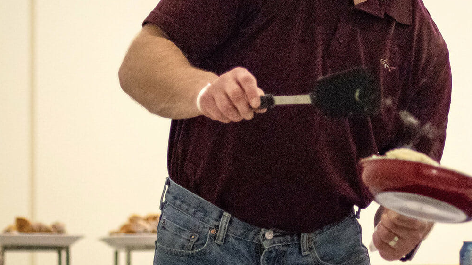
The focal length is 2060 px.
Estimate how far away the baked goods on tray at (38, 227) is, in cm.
492.4
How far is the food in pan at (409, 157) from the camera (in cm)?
297.7
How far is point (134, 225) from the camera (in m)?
4.994
